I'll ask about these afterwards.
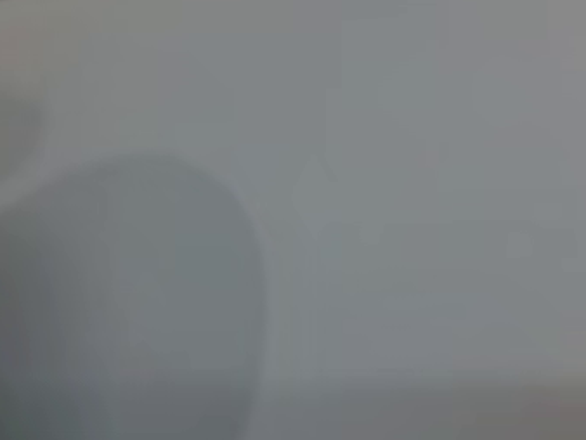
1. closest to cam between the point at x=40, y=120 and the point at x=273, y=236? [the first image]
point at x=273, y=236
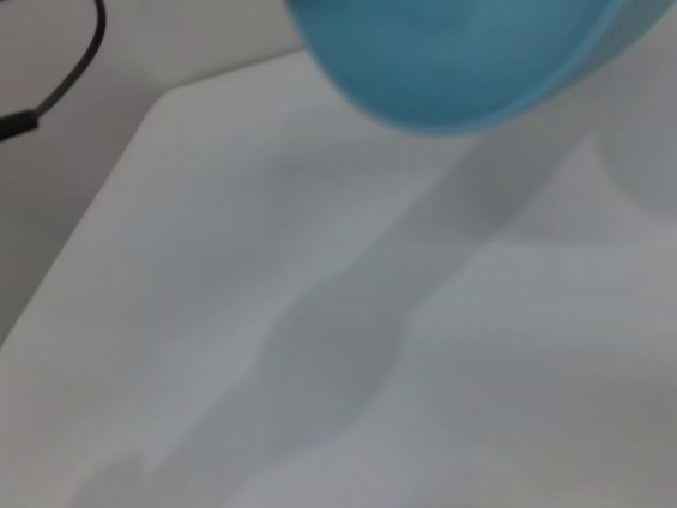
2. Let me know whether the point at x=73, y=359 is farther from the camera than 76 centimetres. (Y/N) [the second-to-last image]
N
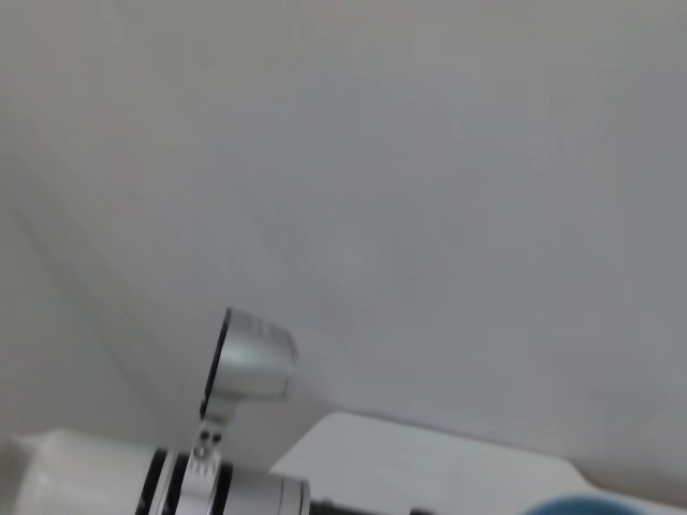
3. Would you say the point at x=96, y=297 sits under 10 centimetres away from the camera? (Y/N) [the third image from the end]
N
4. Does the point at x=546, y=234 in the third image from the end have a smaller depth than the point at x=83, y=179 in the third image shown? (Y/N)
Y
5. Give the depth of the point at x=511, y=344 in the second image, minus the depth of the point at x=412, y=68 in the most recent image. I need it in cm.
-14.9
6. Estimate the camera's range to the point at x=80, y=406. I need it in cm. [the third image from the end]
31.2
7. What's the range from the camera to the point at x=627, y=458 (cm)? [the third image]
52.9
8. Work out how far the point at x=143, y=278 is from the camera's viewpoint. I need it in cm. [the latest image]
102.5
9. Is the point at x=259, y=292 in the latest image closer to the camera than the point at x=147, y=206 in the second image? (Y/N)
N
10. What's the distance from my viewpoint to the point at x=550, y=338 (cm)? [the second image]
28.5
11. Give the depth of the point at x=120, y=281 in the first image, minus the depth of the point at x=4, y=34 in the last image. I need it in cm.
-45.2
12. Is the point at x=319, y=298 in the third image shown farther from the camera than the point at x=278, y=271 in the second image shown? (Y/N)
Y
